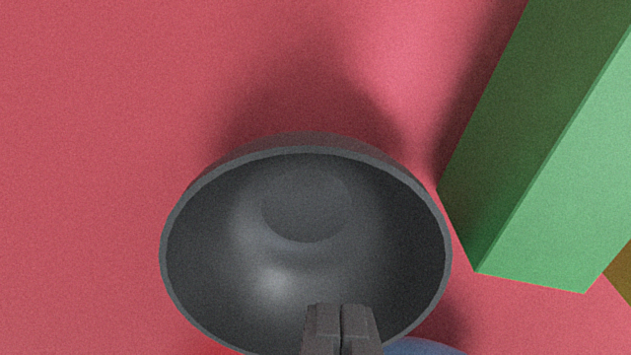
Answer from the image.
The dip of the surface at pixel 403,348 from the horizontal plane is 78 degrees.
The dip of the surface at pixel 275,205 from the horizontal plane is 0 degrees.
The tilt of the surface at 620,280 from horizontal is 90 degrees.
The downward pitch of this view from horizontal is 58 degrees.
